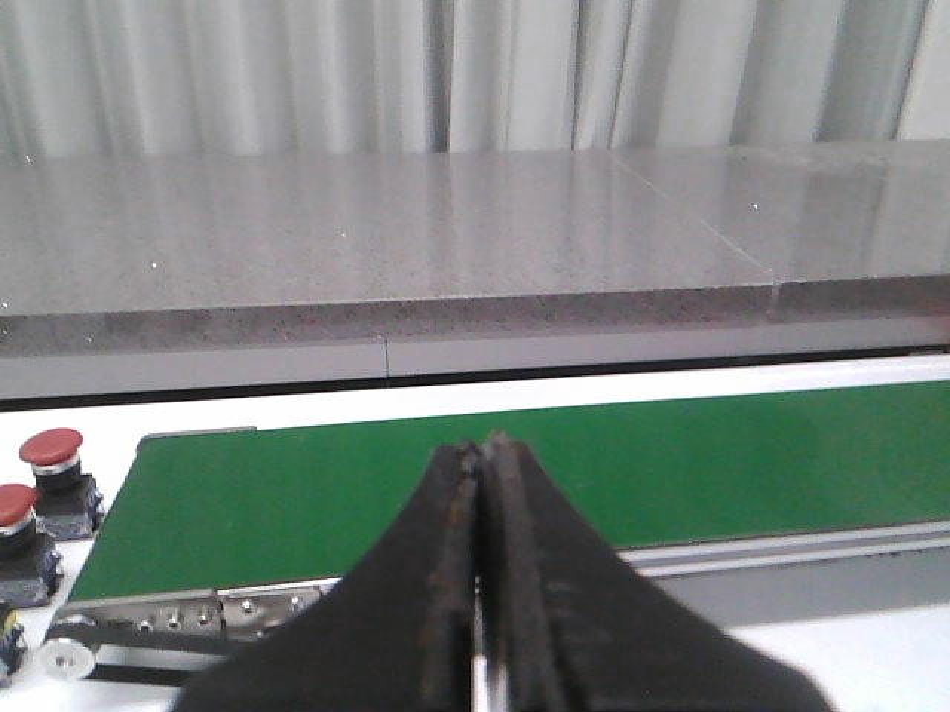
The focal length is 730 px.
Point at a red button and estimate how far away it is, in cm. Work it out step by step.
Pixel: (54, 445)
Edges: (21, 447), (77, 447)
Size in the image = 77 − 21 = 56 px
True size ≈ 3.6 cm
Distance = focal length × true size ÷ size in the image = 730 × 3.6 ÷ 56 = 46.9 cm
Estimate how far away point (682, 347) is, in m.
0.720
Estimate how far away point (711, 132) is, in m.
1.310
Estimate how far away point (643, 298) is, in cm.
68.2
